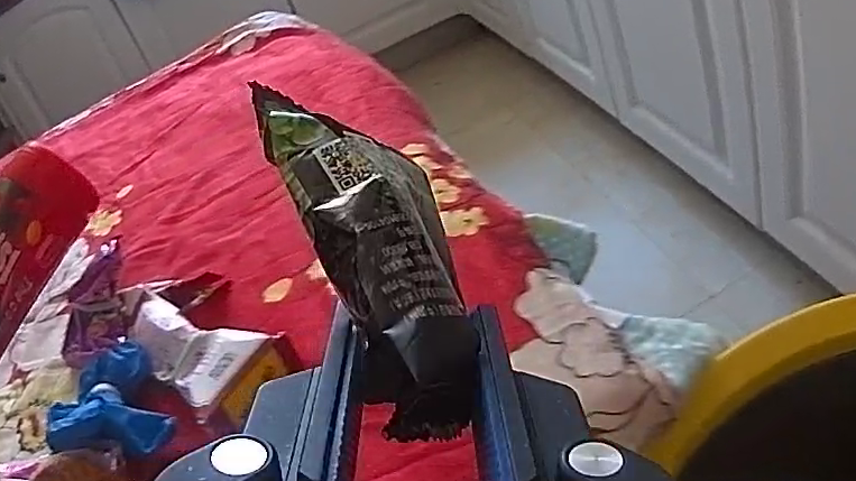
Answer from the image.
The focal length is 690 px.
How wide does the dark green snack wrapper seen at <361, 196> measure in cm?
Answer: 2.3 centimetres
Find the distance between the dark green snack wrapper seen at <361, 196> and the camera. [cm]
Answer: 12.3 centimetres
